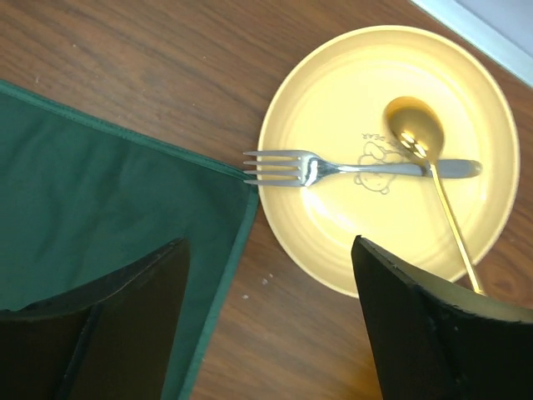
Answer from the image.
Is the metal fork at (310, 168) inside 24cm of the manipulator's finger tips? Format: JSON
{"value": true}
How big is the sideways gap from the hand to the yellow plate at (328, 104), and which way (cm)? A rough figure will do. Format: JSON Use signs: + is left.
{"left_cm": -4}
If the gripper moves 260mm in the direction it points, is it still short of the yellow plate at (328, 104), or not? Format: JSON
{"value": false}
